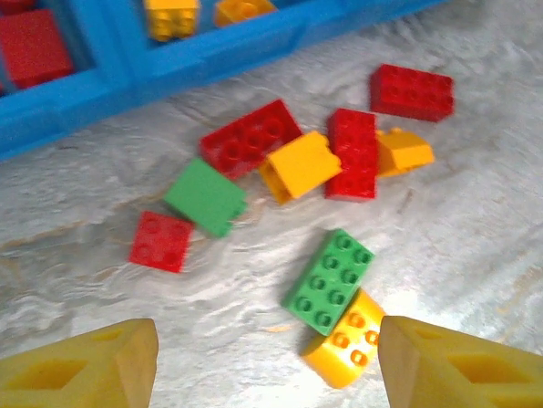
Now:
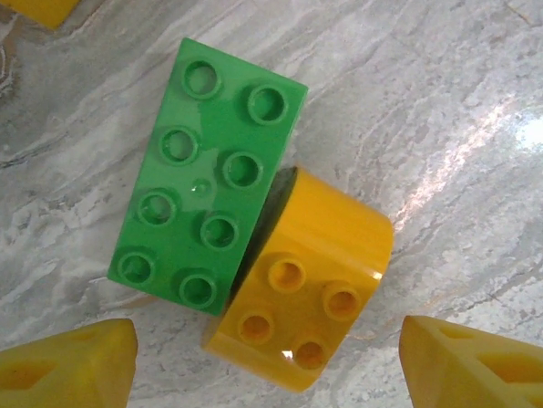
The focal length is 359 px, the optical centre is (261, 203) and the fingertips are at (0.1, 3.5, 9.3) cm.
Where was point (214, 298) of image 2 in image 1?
[333, 324]
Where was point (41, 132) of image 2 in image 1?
[260, 242]
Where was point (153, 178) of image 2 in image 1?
[319, 272]
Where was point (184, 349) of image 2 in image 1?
[289, 360]
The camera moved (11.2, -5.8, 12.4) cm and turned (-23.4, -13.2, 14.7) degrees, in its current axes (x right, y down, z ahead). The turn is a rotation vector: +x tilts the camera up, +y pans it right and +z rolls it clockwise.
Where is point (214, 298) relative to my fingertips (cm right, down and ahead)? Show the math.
Match in image 1: (333, 324)
Lens distortion: small
Corrected for the turn = (333, 324) rotated by (23.4, 13.2, -14.7) degrees = (431, 143)
Parallax in x = 431 - 214 = 217 px
Pixels from centre = 431 - 261 = 170 px
Depth = (focal length * move right - pixels from centre * move ahead) / parallax = (359 * 11.2 - 170 * 12.4) / 217 = (4020.8 - 2108) / 217 = 1912.8 / 217 = 8.8 cm
Right of the camera = (x - centre x) * depth / focal length = (214 - 261) * 8.8 / 359 = -1.2 cm
Down from the camera = (y - centre y) * depth / focal length = (298 - 203) * 8.8 / 359 = 2.3 cm
Offset = (right, down, depth) - fingertips = (-1.2, 2.3, 8.8) - (0.1, 3.5, 9.3) = (-1.3, -1.2, -0.5) cm
Between the fingers? maybe
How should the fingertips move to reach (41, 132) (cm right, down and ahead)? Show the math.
Match in image 1: (260, 242)
Lens distortion: small
Corrected for the turn = (260, 242) rotated by (23.4, 13.2, -14.7) degrees = (337, 79)
Parallax in x = 337 - 41 = 296 px
Pixels from centre = 337 - 261 = 76 px
Depth = (focal length * move right - pixels from centre * move ahead) / parallax = (359 * 11.2 - 76 * 12.4) / 296 = (4020.8 - 942.4) / 296 = 3078.4 / 296 = 10.4 cm
Right of the camera = (x - centre x) * depth / focal length = (41 - 261) * 10.4 / 359 = -6.4 cm
Down from the camera = (y - centre y) * depth / focal length = (132 - 203) * 10.4 / 359 = -2.1 cm
Offset = (right, down, depth) - fingertips = (-6.4, -2.1, 10.4) - (0.1, 3.5, 9.3) = (-6.5, -5.6, 1.1) cm
Between the fingers? no
